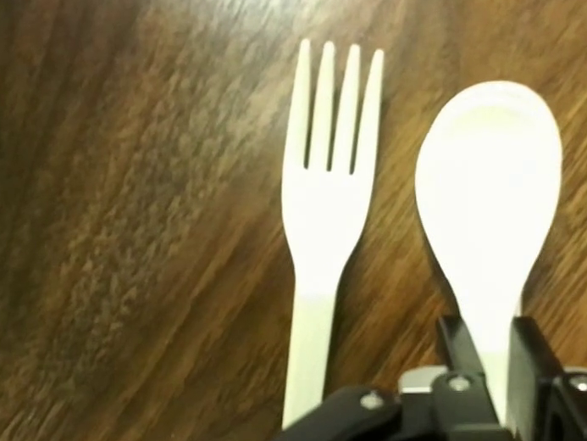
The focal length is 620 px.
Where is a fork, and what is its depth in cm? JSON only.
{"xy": [326, 185], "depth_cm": 17.1}
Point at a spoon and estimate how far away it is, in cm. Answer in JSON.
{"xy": [488, 168], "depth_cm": 17.2}
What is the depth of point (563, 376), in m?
0.132
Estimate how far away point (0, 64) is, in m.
0.162
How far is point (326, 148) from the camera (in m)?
0.170
